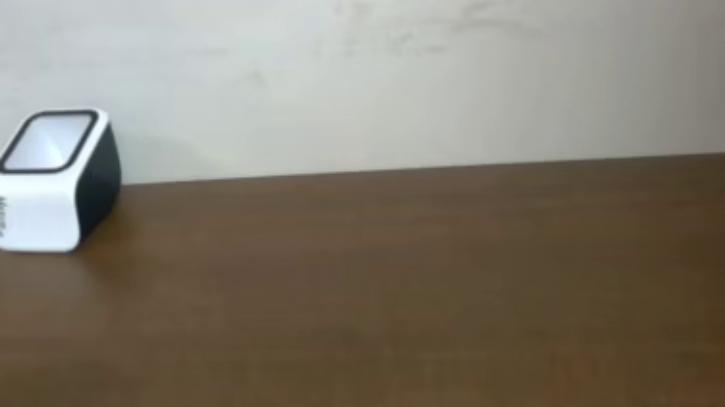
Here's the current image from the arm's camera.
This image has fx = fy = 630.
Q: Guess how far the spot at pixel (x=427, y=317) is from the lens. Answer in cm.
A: 41.2
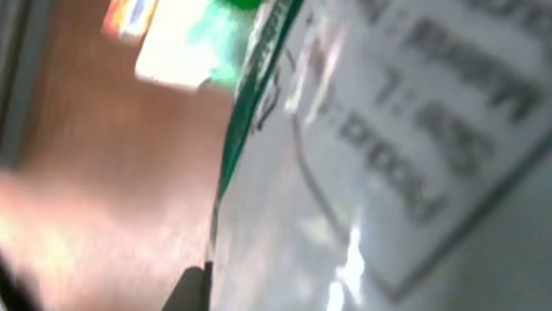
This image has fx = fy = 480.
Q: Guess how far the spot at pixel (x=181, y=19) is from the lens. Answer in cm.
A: 34.8
